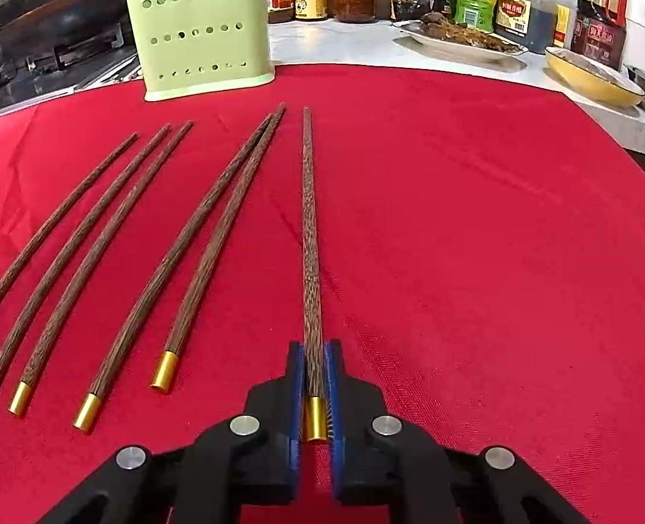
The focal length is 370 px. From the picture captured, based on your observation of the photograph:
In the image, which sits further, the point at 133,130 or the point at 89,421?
the point at 133,130

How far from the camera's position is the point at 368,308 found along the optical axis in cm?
15.4

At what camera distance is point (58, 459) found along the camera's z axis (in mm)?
100

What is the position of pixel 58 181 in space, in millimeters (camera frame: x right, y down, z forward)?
(-213, -66, 236)

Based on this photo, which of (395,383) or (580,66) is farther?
(580,66)

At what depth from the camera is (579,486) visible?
9.4 cm

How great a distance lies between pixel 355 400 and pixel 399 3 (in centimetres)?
78.5

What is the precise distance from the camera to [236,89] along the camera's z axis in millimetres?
338

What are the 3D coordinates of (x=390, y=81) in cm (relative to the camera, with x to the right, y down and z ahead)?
(7.2, -18.9, 34.8)

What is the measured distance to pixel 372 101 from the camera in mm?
308

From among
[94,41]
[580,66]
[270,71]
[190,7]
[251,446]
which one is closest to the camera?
[251,446]

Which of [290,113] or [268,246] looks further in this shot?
[290,113]

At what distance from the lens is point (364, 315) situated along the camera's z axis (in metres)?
0.152

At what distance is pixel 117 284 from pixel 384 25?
28.61 inches

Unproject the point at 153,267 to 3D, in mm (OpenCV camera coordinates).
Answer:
(-84, 2, 171)

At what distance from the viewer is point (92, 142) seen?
0.913ft

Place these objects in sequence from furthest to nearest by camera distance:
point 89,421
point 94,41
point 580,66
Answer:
point 94,41
point 580,66
point 89,421

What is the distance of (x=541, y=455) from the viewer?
10.6cm

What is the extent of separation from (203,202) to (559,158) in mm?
276

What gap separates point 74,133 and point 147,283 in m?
0.263

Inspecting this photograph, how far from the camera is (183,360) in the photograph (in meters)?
0.136

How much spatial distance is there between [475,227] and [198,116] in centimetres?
24.7

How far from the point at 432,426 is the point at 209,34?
0.366 m
